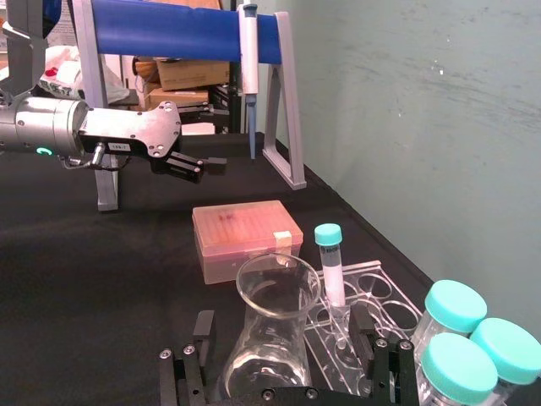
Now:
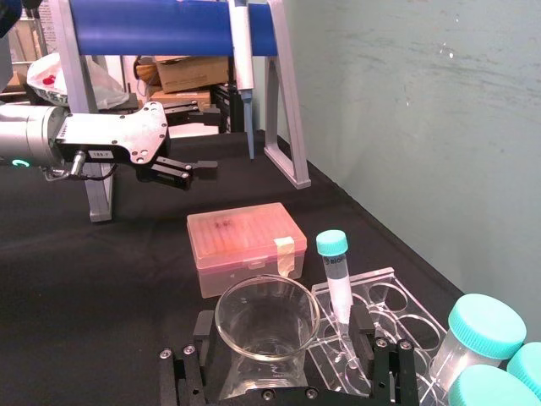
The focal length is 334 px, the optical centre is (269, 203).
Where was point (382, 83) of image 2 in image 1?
[377, 94]
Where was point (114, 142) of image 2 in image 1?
[132, 136]
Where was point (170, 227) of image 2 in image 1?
[174, 219]
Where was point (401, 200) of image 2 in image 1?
[389, 205]
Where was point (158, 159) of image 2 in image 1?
[172, 154]
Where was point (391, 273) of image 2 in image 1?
[378, 266]
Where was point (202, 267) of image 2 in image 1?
[207, 255]
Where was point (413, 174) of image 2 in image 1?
[402, 182]
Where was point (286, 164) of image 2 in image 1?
[284, 166]
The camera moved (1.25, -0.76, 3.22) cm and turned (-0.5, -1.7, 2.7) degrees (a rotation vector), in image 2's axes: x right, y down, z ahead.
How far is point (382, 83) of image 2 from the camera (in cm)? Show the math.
Same point in image 1: (377, 94)
Lens distortion: small
With the camera's turn undone = (377, 94) rotated by (0.5, 1.7, -2.7) degrees = (383, 84)
Disparity in x = 383 - 382 = 1 px, too small to triangulate
Depth ≈ 80.5 cm
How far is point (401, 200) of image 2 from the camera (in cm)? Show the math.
Same point in image 1: (389, 205)
Lens distortion: small
With the camera's turn undone = (389, 205) rotated by (0.5, 1.7, -2.7) degrees = (400, 196)
Disparity in y = 196 - 200 = -4 px, too small to triangulate
Depth ≈ 81.5 cm
